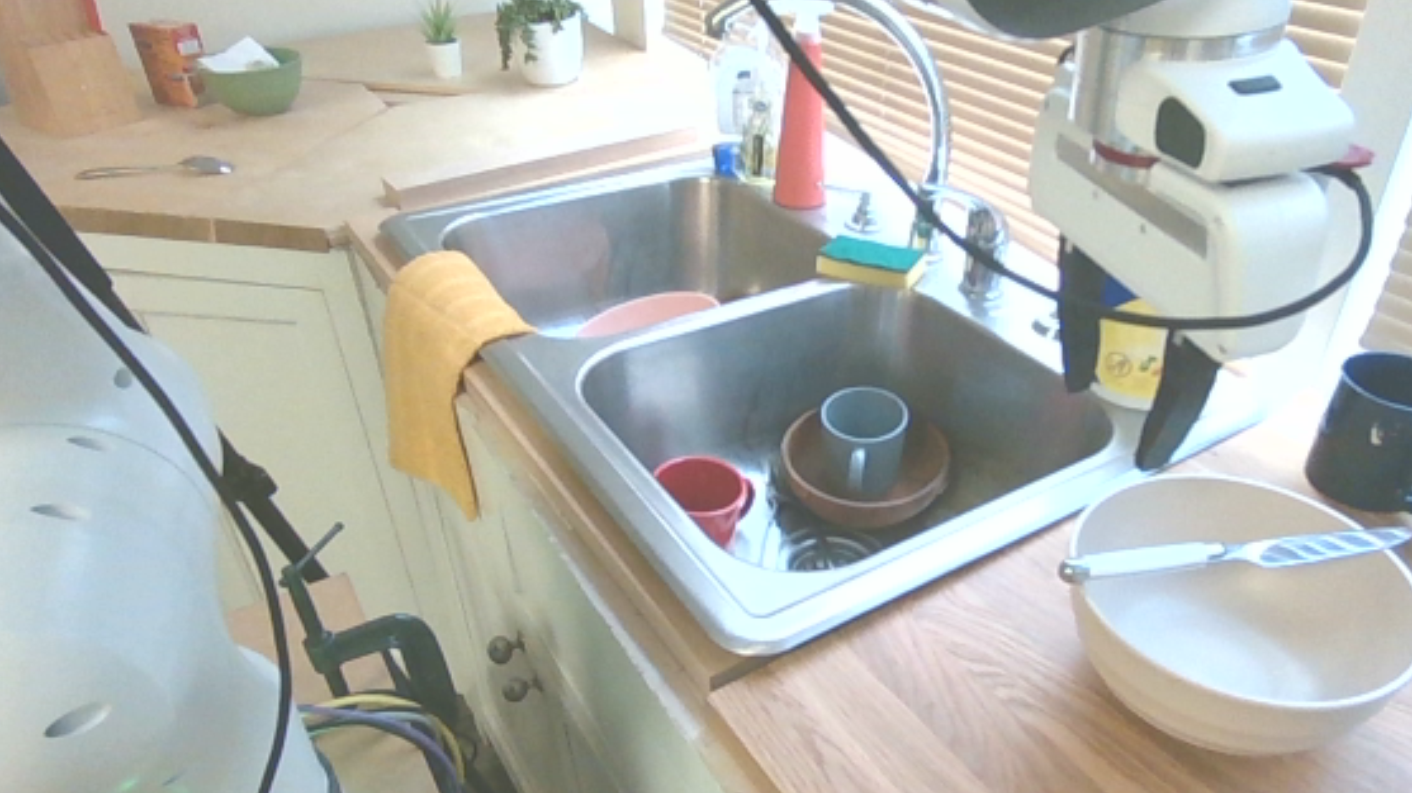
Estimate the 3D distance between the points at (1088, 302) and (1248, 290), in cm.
15.8
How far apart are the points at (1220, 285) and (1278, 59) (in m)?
0.093
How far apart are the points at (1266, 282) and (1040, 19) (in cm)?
14.1
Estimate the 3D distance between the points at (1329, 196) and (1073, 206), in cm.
14.8
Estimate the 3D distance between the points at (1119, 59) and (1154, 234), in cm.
8.1
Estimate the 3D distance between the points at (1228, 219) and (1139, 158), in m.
0.067
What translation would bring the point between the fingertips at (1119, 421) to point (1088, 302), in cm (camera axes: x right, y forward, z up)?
-1.8, -0.3, 6.7
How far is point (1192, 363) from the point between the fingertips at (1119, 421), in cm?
9.5
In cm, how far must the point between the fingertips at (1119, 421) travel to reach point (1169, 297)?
11.7
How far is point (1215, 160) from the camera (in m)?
0.387
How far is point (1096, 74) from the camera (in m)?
0.435
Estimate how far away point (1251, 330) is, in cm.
41.4
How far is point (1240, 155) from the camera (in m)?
0.382
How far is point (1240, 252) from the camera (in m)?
0.397
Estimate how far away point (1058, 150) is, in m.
0.534
